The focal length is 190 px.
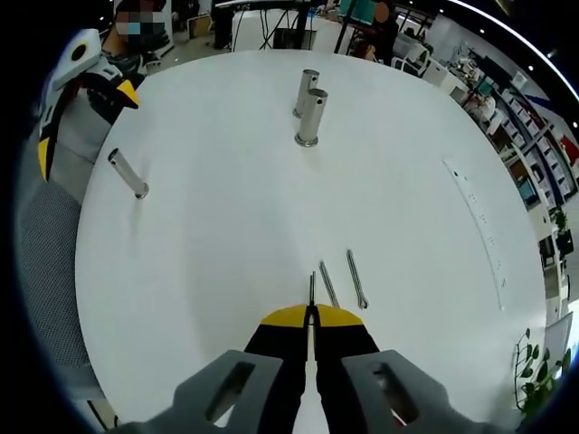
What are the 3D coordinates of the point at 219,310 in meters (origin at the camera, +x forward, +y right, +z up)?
(0.125, -0.062, -0.068)

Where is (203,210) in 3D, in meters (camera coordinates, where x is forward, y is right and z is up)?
(0.154, -0.087, 0.010)

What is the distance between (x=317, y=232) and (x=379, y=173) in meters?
0.111

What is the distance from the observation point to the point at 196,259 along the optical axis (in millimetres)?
137

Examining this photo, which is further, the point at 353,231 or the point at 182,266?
the point at 353,231

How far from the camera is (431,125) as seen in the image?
0.305m

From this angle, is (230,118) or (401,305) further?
(230,118)

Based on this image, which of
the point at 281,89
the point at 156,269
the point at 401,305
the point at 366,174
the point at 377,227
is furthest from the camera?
the point at 281,89

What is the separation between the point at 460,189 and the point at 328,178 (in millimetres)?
243

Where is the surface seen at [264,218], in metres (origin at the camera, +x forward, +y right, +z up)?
(0.161, -0.031, 0.002)

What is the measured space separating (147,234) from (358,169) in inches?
8.98

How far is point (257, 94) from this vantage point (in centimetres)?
23.9

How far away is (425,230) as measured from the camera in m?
0.185

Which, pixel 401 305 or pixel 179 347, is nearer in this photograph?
pixel 179 347

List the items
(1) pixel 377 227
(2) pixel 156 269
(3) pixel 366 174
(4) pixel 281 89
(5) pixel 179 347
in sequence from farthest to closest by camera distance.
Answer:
(4) pixel 281 89
(3) pixel 366 174
(1) pixel 377 227
(2) pixel 156 269
(5) pixel 179 347

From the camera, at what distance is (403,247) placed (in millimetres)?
171

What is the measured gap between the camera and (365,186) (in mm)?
193

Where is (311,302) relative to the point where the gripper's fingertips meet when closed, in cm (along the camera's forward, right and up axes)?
(0.2, 0.3, 0.4)

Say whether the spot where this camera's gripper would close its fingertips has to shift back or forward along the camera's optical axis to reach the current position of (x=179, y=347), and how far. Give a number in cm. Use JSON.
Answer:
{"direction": "back", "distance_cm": 2.2}

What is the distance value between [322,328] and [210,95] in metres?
0.327

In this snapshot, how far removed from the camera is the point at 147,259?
12.7cm

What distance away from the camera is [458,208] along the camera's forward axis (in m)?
0.214

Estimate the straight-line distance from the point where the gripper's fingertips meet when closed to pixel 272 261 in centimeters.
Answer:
4.5

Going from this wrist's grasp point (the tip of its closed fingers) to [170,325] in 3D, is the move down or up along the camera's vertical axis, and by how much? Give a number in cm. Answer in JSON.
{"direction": "down", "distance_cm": 2.1}

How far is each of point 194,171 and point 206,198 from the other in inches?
1.50

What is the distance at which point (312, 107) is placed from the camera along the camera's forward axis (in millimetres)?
159
